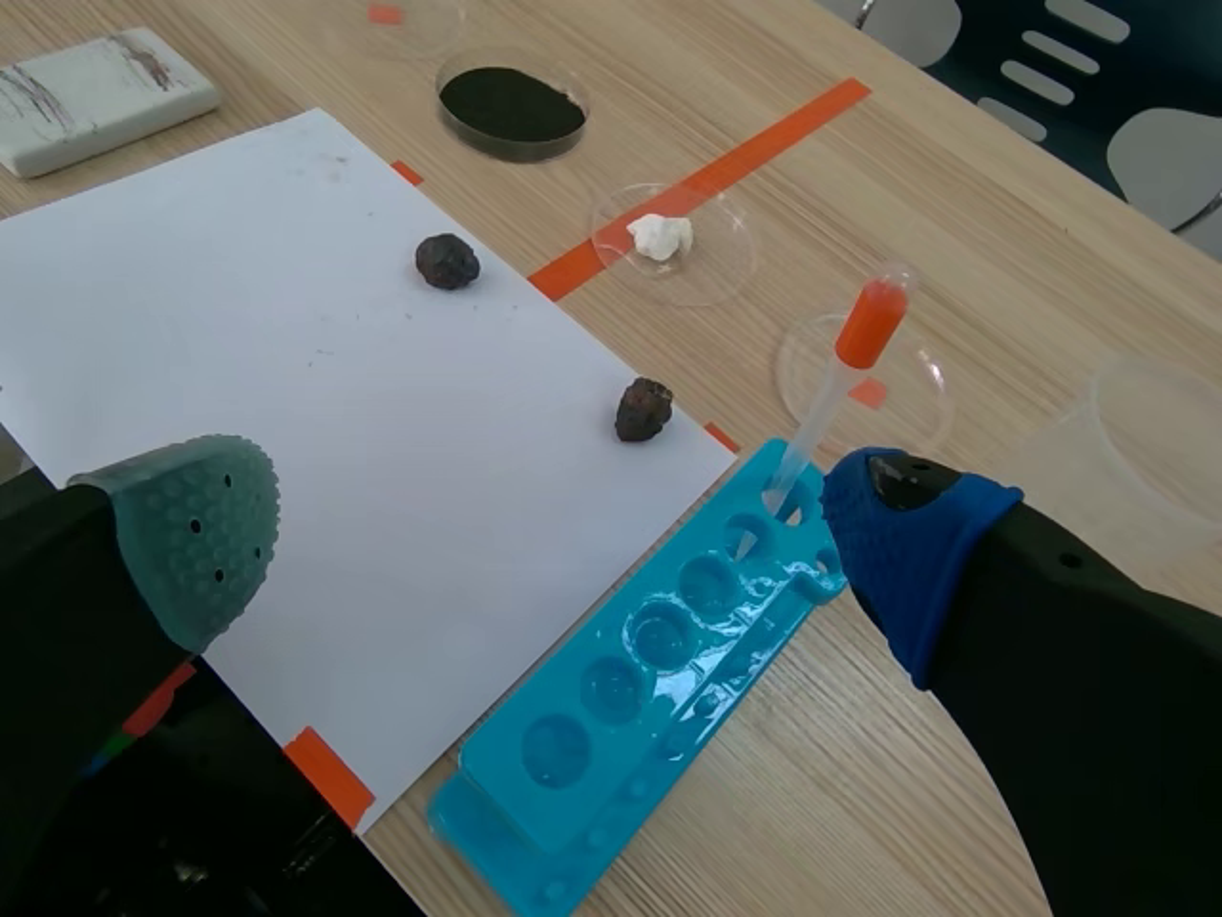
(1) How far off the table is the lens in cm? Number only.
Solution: 27.8
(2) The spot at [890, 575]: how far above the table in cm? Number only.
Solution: 19.0
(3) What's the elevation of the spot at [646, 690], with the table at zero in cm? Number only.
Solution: 5.7
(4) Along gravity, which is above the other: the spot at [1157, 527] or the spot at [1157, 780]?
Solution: spot at [1157, 780]
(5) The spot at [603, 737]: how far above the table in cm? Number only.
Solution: 5.2
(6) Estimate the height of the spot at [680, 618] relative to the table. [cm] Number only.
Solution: 5.6
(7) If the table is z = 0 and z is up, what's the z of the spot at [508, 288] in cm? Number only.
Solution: 0.0
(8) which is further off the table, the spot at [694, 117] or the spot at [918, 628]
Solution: spot at [918, 628]
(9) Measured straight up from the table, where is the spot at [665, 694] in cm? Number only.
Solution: 5.3
